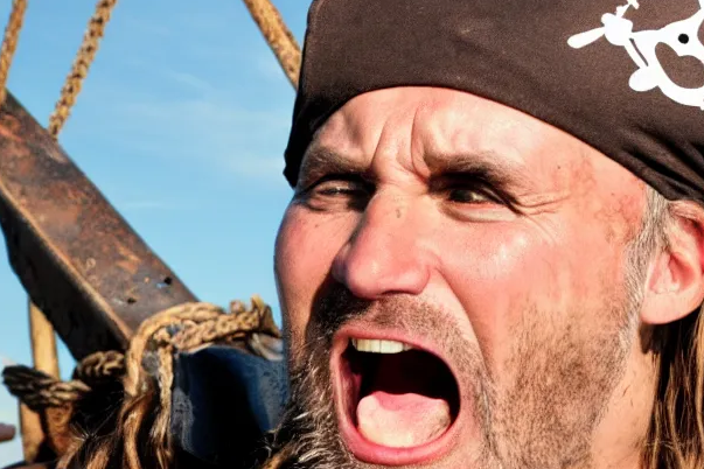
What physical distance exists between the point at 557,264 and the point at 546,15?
1.67ft

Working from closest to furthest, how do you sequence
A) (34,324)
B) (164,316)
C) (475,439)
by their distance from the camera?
(475,439), (164,316), (34,324)

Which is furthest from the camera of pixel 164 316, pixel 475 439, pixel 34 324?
pixel 34 324

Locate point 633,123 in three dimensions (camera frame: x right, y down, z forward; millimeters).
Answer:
(577, -229, 2446)

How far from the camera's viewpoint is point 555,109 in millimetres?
2396

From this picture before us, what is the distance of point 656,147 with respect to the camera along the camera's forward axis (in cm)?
248

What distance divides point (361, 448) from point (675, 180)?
0.88m

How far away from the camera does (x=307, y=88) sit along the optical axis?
8.59ft

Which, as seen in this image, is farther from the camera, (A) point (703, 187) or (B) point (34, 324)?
(B) point (34, 324)

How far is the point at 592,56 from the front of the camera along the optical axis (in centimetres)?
243

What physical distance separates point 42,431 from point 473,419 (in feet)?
5.99

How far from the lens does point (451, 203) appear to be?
2389 mm

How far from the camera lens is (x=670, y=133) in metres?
2.47

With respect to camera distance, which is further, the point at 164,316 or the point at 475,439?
the point at 164,316

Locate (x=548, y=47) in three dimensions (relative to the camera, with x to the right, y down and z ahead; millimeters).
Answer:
(397, -379, 2412)

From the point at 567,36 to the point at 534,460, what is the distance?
867 mm

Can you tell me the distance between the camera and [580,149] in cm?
243

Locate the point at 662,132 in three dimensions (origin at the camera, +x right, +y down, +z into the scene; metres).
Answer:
(0.64, -0.21, 2.47)

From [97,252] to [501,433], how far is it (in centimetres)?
168

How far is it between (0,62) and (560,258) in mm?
2334

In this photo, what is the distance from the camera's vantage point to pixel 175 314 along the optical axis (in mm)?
3006

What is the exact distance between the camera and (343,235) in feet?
8.03

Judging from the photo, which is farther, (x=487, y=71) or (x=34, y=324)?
(x=34, y=324)
